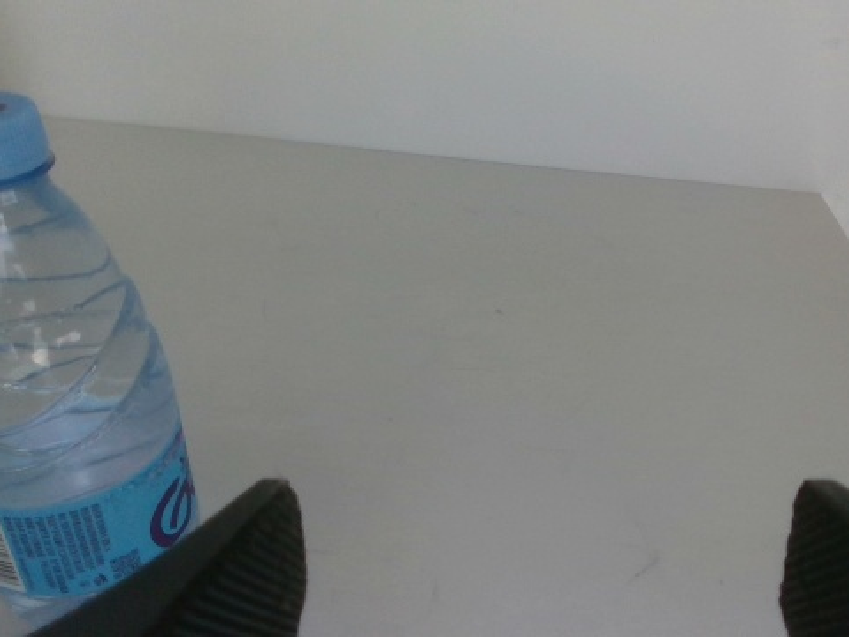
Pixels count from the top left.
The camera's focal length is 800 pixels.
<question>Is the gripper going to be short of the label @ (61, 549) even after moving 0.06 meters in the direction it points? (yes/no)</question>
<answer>yes</answer>
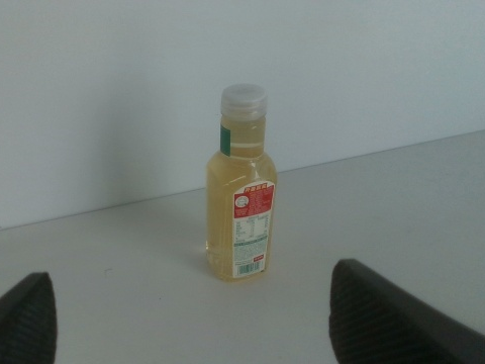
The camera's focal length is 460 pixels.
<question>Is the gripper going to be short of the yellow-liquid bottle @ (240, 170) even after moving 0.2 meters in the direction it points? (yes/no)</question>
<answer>yes</answer>
